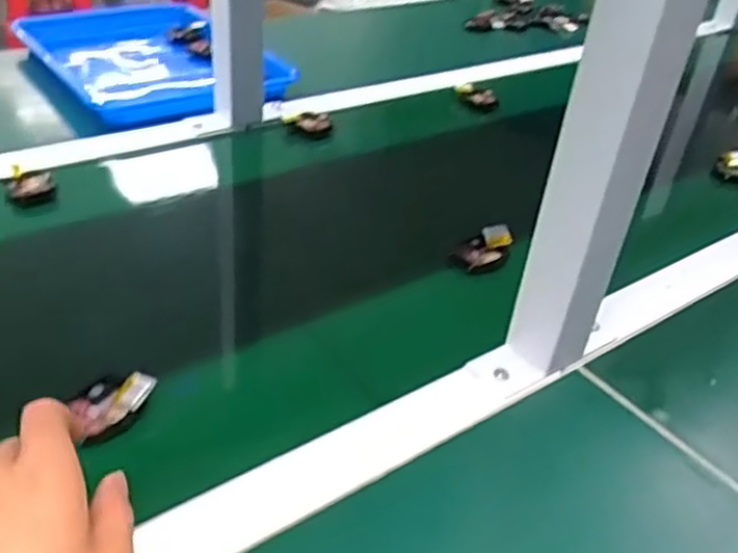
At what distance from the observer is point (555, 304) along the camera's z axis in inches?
18.16

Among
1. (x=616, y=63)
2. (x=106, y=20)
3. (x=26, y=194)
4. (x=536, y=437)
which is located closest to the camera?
(x=616, y=63)

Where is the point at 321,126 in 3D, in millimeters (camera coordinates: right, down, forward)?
(-51, -161, 772)

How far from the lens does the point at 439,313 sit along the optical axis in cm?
69.8

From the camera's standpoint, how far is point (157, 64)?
926mm

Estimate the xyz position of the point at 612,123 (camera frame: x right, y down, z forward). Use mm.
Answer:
(131, -83, 388)

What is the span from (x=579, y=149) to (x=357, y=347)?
1.323ft

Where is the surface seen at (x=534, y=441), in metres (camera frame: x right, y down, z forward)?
(0.107, 0.107, 0.467)

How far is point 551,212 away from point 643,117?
0.075 metres

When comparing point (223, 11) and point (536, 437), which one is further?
point (223, 11)

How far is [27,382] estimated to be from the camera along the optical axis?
3.453ft

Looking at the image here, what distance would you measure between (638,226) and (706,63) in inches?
15.74

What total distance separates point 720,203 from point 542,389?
1.105 m

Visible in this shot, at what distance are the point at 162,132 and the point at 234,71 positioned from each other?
97 mm

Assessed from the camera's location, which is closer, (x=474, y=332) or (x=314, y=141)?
(x=474, y=332)

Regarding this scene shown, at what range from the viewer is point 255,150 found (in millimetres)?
791

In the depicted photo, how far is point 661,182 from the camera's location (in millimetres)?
1505

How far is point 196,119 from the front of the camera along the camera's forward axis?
29.90 inches

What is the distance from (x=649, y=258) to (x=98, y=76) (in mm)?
1239

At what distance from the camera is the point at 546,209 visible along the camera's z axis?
44.3 centimetres

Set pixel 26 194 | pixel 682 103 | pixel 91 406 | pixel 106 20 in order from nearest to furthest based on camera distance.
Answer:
1. pixel 91 406
2. pixel 26 194
3. pixel 106 20
4. pixel 682 103

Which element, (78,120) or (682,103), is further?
(682,103)

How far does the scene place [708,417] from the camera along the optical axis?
996 millimetres
